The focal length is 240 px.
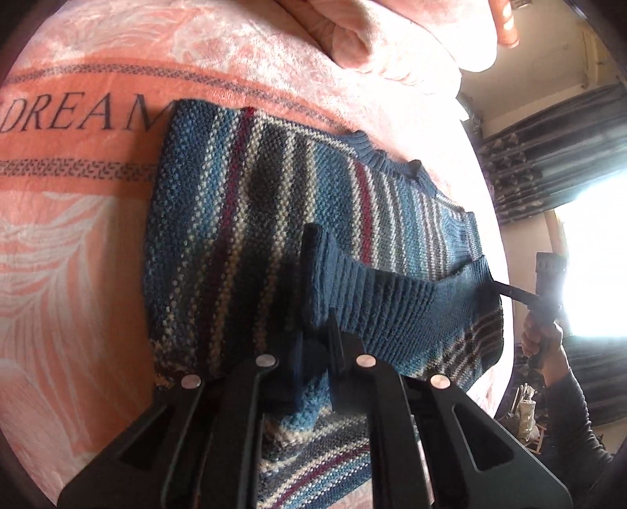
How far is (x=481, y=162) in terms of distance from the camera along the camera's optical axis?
6.549 feet

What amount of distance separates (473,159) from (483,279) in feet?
2.043

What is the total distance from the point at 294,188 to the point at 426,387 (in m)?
0.145

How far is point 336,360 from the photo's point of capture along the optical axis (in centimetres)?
8.2

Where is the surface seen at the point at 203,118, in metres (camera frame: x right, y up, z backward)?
(-0.075, 0.094, -0.130)

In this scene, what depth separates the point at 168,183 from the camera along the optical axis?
4.54 inches

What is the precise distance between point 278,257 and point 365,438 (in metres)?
0.160

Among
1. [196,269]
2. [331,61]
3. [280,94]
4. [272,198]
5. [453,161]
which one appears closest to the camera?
[196,269]

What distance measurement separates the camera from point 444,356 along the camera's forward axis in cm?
25.2

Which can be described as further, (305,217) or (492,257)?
(492,257)

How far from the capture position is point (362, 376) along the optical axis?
7.3 centimetres

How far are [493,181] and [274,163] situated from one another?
8.788 ft

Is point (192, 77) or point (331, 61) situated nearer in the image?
point (192, 77)

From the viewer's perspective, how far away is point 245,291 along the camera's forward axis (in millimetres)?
132

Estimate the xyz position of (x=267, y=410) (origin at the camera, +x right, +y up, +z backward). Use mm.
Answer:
(-16, -52, -69)

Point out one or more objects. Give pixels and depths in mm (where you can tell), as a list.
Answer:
- collar (390, 164): 284 mm
- striped knit sweater (243, 219): 140 mm
- pink bed blanket (78, 250)

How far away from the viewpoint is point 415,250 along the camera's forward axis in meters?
0.243

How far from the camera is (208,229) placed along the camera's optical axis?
0.126 metres
